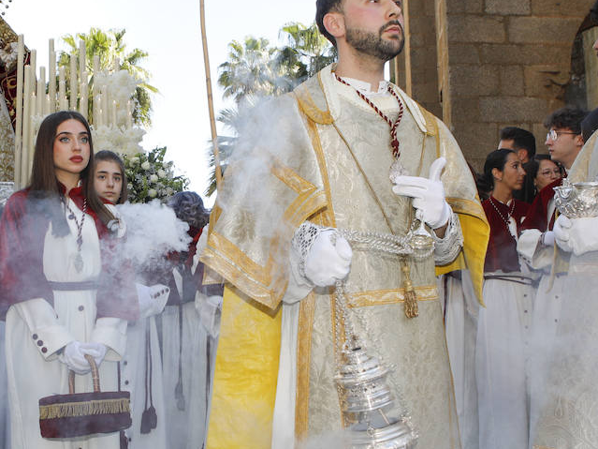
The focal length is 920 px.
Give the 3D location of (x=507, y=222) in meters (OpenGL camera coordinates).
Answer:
(1.30, 0.01, -6.08)

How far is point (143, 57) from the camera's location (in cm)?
3720

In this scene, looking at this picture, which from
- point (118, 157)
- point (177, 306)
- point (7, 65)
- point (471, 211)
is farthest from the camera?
point (7, 65)

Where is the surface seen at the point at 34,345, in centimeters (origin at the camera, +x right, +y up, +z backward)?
(-105, -48, -355)

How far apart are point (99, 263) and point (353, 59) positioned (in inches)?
57.6

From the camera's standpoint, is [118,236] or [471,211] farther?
[118,236]

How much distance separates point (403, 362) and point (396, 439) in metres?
0.26

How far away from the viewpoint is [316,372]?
2.64 meters

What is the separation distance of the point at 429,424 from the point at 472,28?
7224 millimetres

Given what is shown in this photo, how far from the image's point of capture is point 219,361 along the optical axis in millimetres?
2742

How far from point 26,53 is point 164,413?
12.7ft

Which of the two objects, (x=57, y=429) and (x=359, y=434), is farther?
(x=57, y=429)

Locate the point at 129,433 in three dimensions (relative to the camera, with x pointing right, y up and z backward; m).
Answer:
(-0.89, -1.10, -4.77)

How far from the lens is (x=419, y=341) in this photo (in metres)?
2.68

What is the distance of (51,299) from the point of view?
3.59 metres

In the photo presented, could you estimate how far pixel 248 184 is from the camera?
2776 mm

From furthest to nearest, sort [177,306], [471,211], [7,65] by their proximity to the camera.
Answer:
[7,65] > [177,306] > [471,211]

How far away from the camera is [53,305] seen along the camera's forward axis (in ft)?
11.9

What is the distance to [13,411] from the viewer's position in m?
3.59

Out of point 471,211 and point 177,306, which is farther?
point 177,306

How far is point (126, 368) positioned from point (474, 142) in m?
5.40

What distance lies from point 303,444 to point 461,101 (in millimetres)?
7024

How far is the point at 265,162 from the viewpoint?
2.78 meters
